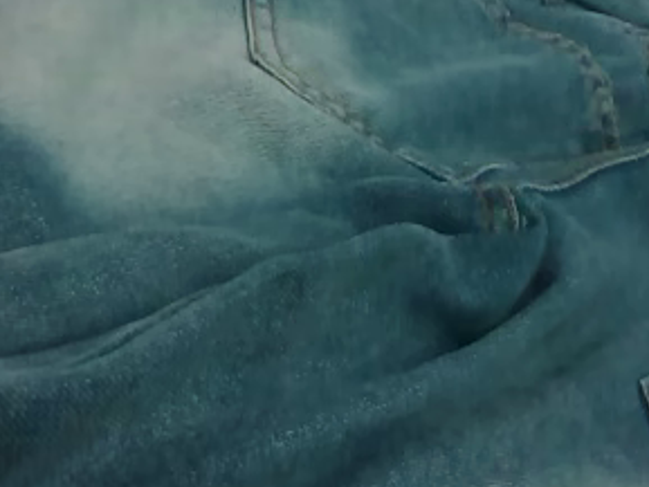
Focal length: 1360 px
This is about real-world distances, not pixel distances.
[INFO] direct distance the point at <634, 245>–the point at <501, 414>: 0.108 metres
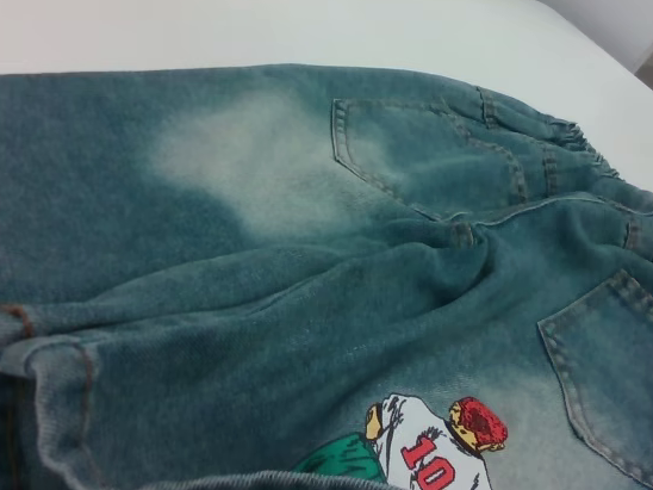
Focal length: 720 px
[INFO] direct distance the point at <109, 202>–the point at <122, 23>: 0.152 metres
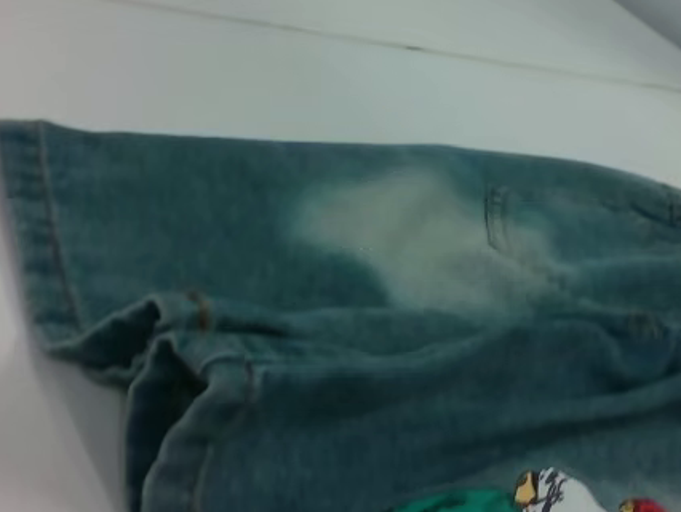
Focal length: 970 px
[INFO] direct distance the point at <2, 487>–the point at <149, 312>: 0.056 metres
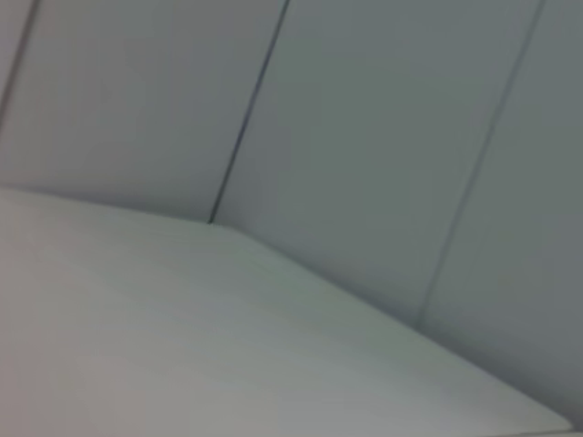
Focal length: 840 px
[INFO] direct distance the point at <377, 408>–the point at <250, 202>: 0.605 metres
